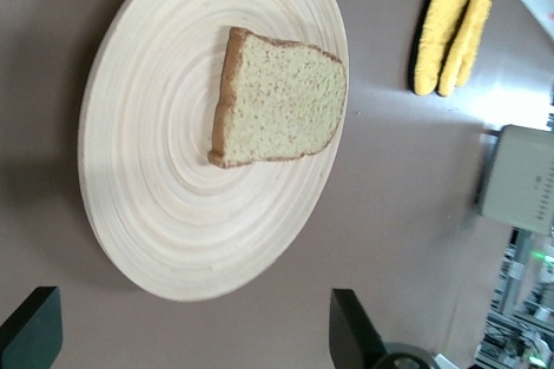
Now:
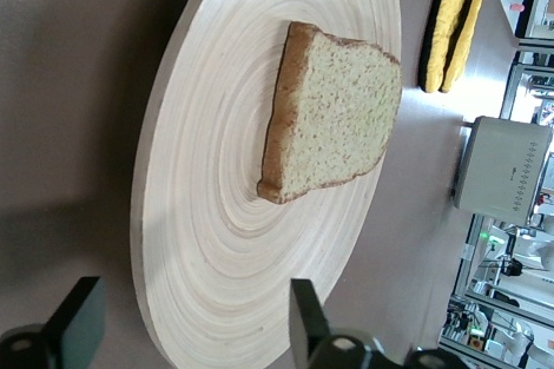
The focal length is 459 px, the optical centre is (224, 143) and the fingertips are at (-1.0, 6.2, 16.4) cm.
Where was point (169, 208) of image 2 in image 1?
[115, 158]
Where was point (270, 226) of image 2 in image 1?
[222, 189]
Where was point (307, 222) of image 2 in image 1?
[261, 191]
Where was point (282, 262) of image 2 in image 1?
[234, 220]
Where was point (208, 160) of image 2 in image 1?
[155, 127]
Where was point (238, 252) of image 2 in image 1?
[190, 204]
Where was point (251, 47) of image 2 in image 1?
[192, 45]
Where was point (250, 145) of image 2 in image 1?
[199, 121]
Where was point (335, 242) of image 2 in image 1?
[289, 211]
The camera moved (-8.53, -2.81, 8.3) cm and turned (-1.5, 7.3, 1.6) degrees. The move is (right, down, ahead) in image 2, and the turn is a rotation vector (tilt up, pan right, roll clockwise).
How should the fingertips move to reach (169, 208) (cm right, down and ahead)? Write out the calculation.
Match in image 1: (115, 158)
Lens distortion: small
Without the rotation = (115, 158) rotated by (1.5, -7.3, -1.6) degrees = (51, 150)
Parallax in x = 51 − 169 = -118 px
Pixels from centre = 51 − 224 = -173 px
Depth = (focal length × move right − pixels from centre × move ahead) / parallax = (459 × (-8.53) − (-173) × 8.3) / (-118) = (-3915.27 − (-1435.9)) / (-118) = -2479.37 / (-118) = 21.0 cm
Right of the camera = (x − centre x) × depth / focal length = (169 − 224) × 21.0 / 459 = -2.5 cm
Down from the camera = (y − centre y) × depth / focal length = (208 − 143) × 21.0 / 459 = 3.0 cm
From the fingertips = (right, down, depth) − fingertips = (-2.5, 3.0, 21.0) − (-1.0, 6.2, 16.4) = (-1.5, -3.2, 4.6) cm
Is that point where the fingertips would close? no
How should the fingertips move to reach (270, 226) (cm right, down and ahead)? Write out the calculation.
Match in image 1: (222, 189)
Lens distortion: small
Without the rotation = (222, 189) rotated by (1.5, -7.3, -1.6) degrees = (164, 178)
Parallax in x = 164 − 270 = -106 px
Pixels from centre = 164 − 224 = -60 px
Depth = (focal length × move right − pixels from centre × move ahead) / parallax = (459 × (-8.53) − (-60) × 8.3) / (-106) = (-3915.27 − (-498)) / (-106) = -3417.27 / (-106) = 32.2 cm
Right of the camera = (x − centre x) × depth / focal length = (270 − 224) × 32.2 / 459 = 3.2 cm
Down from the camera = (y − centre y) × depth / focal length = (226 − 143) × 32.2 / 459 = 5.8 cm
From the fingertips = (right, down, depth) − fingertips = (3.2, 5.8, 32.2) − (-1.0, 6.2, 16.4) = (4.2, -0.4, 15.8) cm
Is that point where the fingertips would close? no
